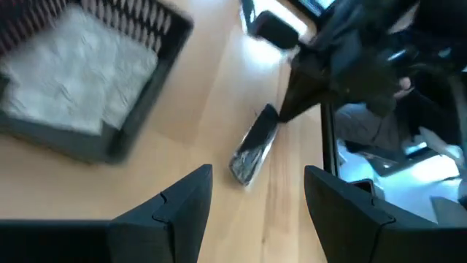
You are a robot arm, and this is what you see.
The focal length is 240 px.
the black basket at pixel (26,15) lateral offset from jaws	16 centimeters left
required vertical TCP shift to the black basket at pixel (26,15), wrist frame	8 centimeters up
